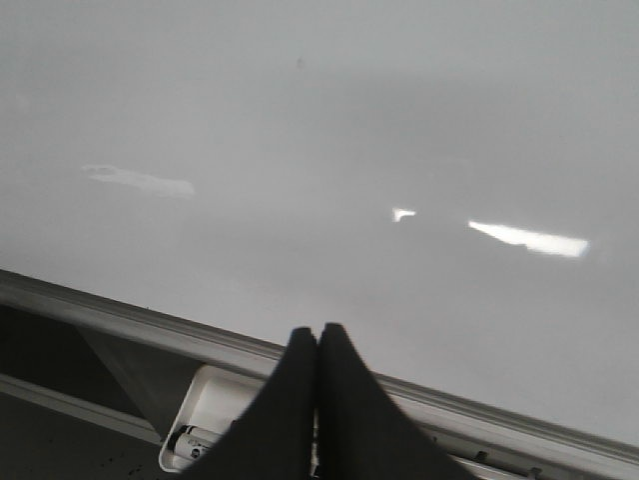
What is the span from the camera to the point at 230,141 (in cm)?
26.1

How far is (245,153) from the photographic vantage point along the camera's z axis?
259 mm

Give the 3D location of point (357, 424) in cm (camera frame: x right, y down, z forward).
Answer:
(0.5, 2.9, 7.4)

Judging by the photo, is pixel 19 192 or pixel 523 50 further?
pixel 19 192

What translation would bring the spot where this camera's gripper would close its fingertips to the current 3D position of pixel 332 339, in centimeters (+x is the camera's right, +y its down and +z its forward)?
(0.1, -0.8, -1.3)

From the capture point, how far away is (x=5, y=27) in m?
0.29

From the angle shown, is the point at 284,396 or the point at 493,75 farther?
the point at 493,75

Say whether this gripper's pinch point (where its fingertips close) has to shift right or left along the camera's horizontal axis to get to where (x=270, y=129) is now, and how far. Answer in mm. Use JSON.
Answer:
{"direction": "left", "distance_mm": 29}

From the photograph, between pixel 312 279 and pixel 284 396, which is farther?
pixel 312 279

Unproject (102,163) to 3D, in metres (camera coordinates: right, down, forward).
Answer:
(-0.126, -0.038, 0.281)

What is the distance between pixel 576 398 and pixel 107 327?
0.25 m

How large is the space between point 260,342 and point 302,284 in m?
0.04

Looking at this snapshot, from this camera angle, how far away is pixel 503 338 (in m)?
0.23

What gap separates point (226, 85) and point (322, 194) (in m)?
0.08

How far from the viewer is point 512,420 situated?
0.24 m

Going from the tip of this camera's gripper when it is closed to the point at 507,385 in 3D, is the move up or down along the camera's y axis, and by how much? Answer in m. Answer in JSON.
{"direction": "down", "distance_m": 0.043}

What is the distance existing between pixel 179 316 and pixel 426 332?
138 mm

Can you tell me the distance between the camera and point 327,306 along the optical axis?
0.26 meters

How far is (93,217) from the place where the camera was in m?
0.28

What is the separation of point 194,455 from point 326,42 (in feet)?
1.03

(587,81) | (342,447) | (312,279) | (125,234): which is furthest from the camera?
(125,234)

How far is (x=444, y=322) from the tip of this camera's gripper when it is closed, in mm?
138

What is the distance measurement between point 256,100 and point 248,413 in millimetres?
204

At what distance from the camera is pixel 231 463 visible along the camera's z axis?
6.4cm

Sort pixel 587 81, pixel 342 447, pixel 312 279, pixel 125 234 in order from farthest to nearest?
pixel 125 234 → pixel 312 279 → pixel 587 81 → pixel 342 447

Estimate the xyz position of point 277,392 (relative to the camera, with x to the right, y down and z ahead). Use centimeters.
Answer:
(-0.8, 2.8, 8.3)

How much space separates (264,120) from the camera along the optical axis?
0.837ft
